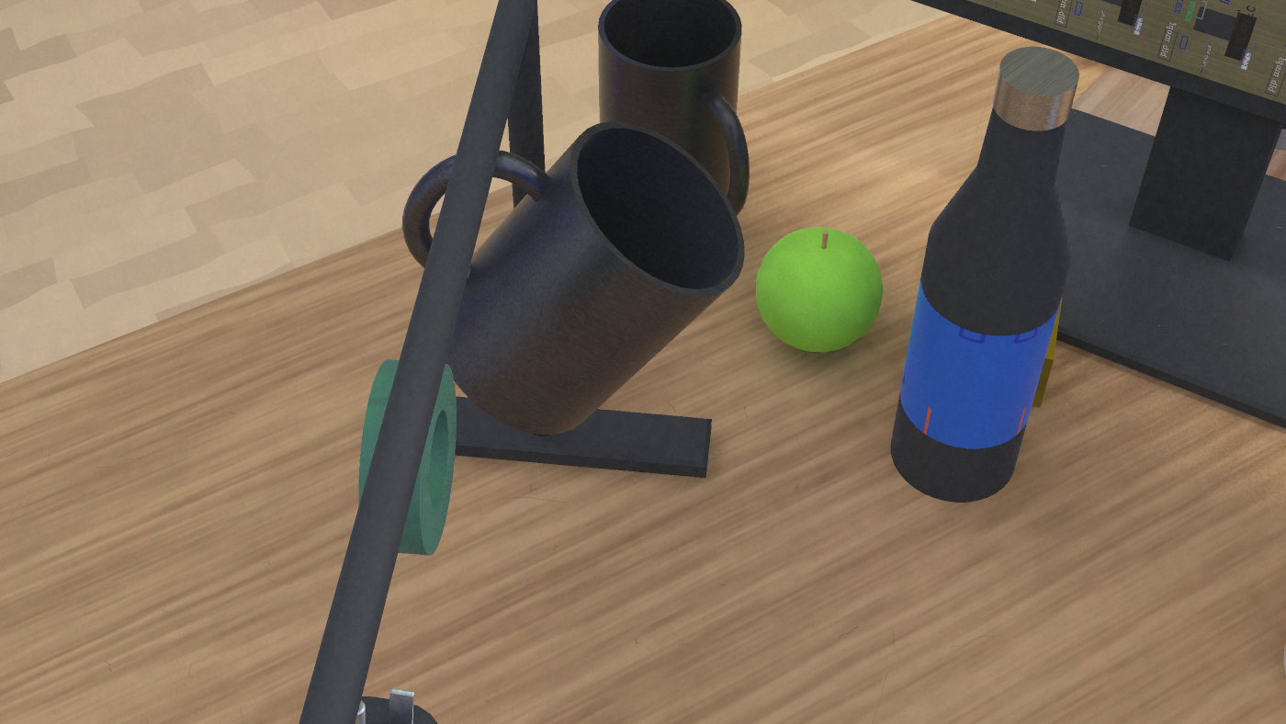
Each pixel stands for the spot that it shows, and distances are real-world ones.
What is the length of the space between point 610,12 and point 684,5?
44 millimetres

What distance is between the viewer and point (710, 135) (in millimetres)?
877

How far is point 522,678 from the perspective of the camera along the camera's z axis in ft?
2.418

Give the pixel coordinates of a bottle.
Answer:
(989, 293)

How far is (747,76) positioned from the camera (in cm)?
227.4

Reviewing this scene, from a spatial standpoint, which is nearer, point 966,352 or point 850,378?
point 966,352

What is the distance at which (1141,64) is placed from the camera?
2.731 ft

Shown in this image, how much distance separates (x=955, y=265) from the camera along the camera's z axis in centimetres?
70.4

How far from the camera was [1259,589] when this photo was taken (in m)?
0.771

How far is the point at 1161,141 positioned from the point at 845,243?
175mm

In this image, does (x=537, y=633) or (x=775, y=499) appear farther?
(x=775, y=499)

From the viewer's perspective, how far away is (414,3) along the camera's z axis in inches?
93.57

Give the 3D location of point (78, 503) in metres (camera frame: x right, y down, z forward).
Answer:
(-0.264, 0.066, 0.798)

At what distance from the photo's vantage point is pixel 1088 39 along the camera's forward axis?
838 mm

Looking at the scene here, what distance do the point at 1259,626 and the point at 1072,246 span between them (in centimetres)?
23.4

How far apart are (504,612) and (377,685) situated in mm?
65

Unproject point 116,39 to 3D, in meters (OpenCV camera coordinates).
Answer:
(-0.714, -0.436, 2.316)
